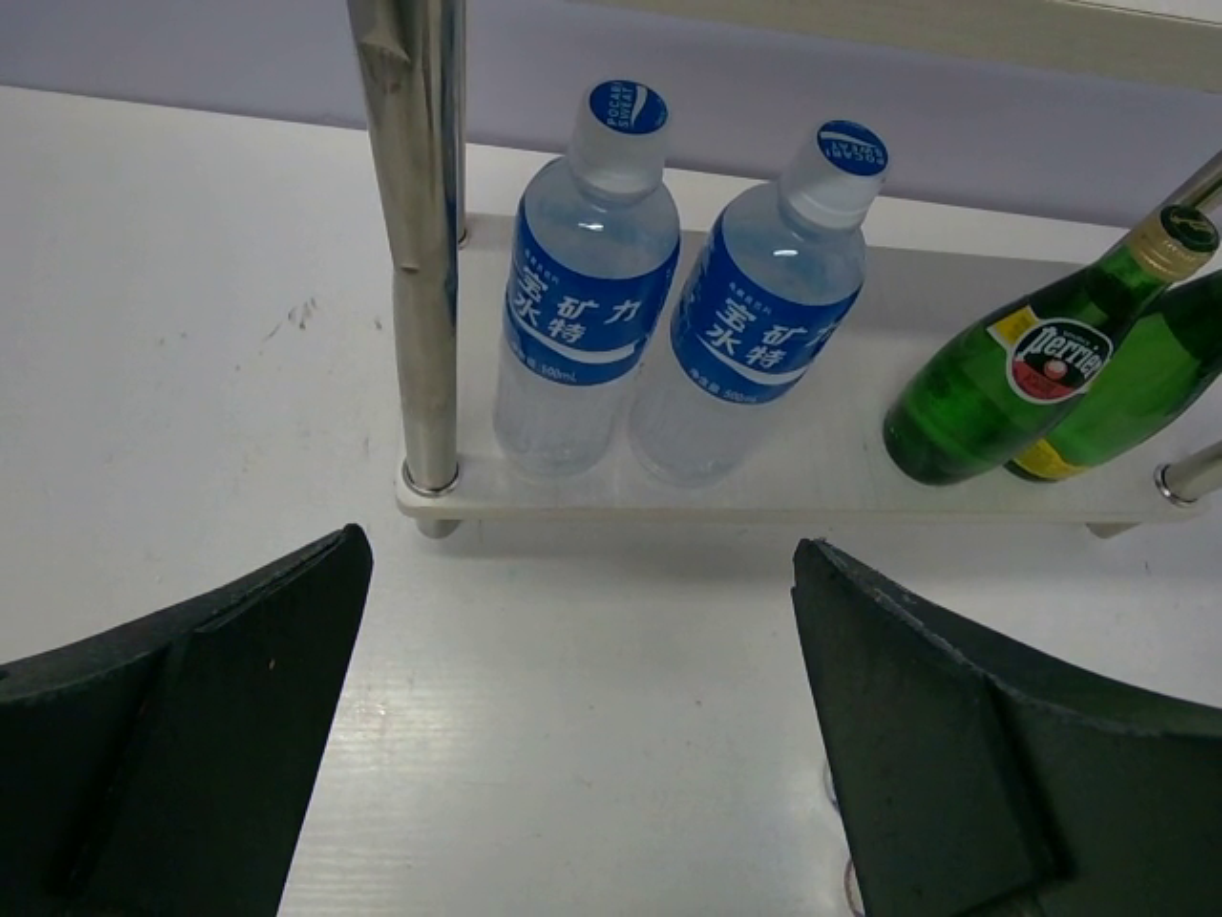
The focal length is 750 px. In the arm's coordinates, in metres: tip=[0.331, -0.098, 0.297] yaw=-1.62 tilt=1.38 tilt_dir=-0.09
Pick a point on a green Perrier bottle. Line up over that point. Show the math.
Green Perrier bottle: pixel (1012, 373)
Going straight down, the gripper lands at: (493, 743)
Error right in the image ≈ 0.219 m
Error up in the image ≈ 0.149 m
Image right, in the arm's axes = (cos(yaw), sin(yaw)) = (cos(-1.62), sin(-1.62)) = (-0.049, -0.999)
Image up, in the arm's axes = (-sin(yaw), cos(yaw)) = (0.999, -0.049)
Move = error right × image right + error up × image up = 0.219 × (-0.049, -0.999) + 0.149 × (0.999, -0.049) = (0.138, -0.226) m
Goal = tip + move = (0.331, -0.098) + (0.138, -0.226) = (0.469, -0.324) m
Length of the move = √(0.138² + (-0.226)²) = 0.265 m
Already lined up (within 0.02 m)? 0.265 ≥ 0.02, so no
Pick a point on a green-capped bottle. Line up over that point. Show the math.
Green-capped bottle: pixel (1169, 362)
Going straight down, the gripper lands at: (493, 743)
Error right in the image ≈ 0.296 m
Error up in the image ≈ 0.157 m
Image right, in the arm's axes = (cos(yaw), sin(yaw)) = (cos(-1.62), sin(-1.62)) = (-0.049, -0.999)
Image up, in the arm's axes = (-sin(yaw), cos(yaw)) = (0.999, -0.049)
Move = error right × image right + error up × image up = 0.296 × (-0.049, -0.999) + 0.157 × (0.999, -0.049) = (0.142, -0.303) m
Goal = tip + move = (0.331, -0.098) + (0.142, -0.303) = (0.473, -0.401) m
Length of the move = √(0.142² + (-0.303)²) = 0.335 m
Already lined up (within 0.02 m)? 0.335 ≥ 0.02, so no
